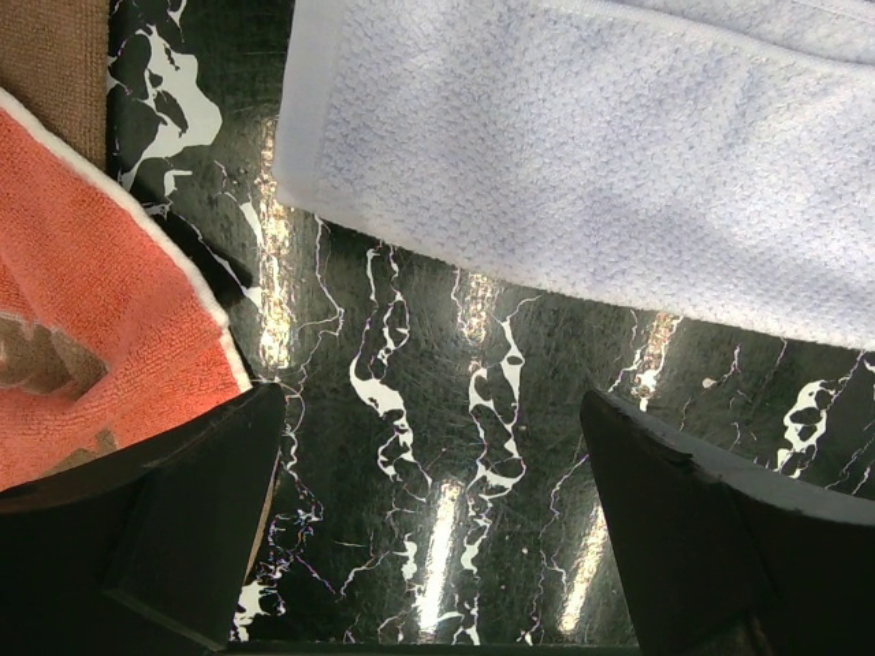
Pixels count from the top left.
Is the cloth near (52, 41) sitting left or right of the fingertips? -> Left.
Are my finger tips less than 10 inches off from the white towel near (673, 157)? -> Yes.
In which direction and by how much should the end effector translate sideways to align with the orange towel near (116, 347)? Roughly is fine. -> 12 centimetres to the left.
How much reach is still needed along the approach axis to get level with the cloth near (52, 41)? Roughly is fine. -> 10 centimetres.
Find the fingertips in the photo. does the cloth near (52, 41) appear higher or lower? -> Higher.
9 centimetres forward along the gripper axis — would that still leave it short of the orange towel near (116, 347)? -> No.
